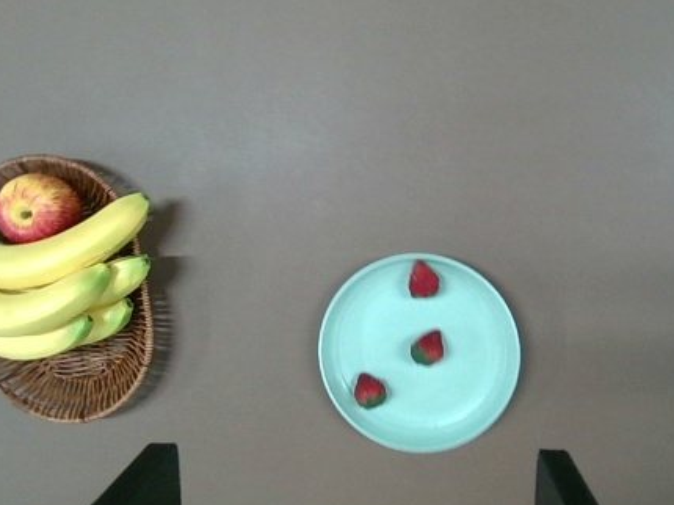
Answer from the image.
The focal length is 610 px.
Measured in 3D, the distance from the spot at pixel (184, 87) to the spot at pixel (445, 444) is 44.9cm.
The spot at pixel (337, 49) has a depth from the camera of 60.2cm.
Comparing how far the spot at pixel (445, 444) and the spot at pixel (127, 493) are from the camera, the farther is the spot at pixel (445, 444).
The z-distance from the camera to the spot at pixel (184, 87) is 63.6cm.
